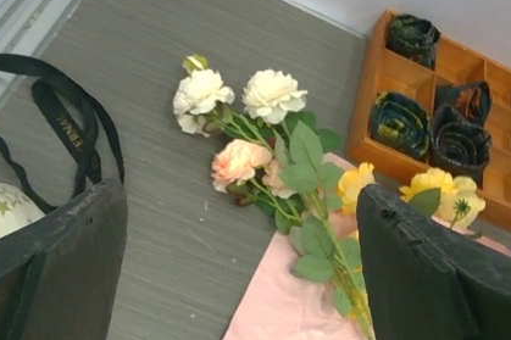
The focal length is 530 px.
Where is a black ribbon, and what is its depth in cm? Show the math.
Location: (398, 127)
Edge pixels: (371, 109), (429, 135)
Span in pixels = √((429 - 371)² + (135 - 109)²) = 64 px
Real span ≈ 8.5 cm
Distance = focal length × real span / span in pixels = 530 × 8.5 / 64 = 70.4 cm
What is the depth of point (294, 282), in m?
0.563
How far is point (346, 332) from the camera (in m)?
0.554
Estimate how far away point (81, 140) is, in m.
0.565
